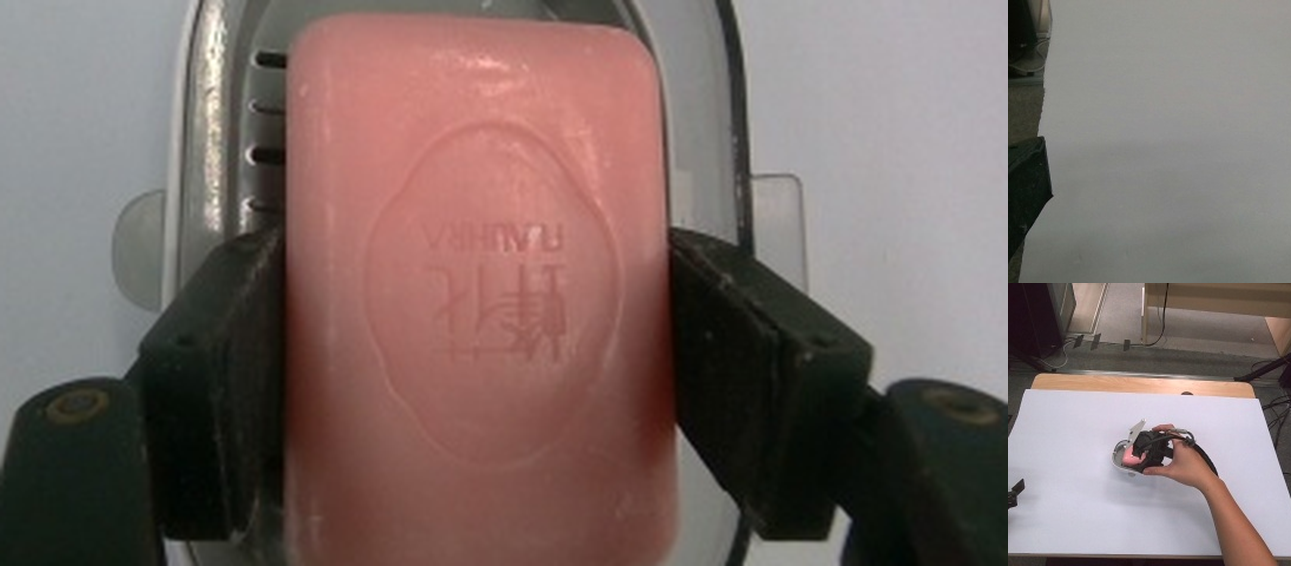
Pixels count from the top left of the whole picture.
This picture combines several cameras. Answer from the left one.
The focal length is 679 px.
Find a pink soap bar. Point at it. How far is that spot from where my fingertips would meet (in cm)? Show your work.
Where the fingertips would meet: at (469, 281), depth ≈ 11.2 cm
Pink soap bar: at (473, 296), depth ≈ 7.8 cm
Ahead = object depth - fingertip depth = 7.8 - 11.2 = -3.4 cm
Right of the fingertips ≈ -0.2 cm
Down from the fingertips ≈ 0.0 cm
Straight-line distance = sqrt(ahead^2 + right^2 + down^2) = sqrt((-3.4)^2 + (-0.2)^2 + 0.0^2) = 3.4 cm
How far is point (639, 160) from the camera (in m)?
0.084
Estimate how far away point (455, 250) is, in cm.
7.9
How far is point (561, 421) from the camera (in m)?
0.079
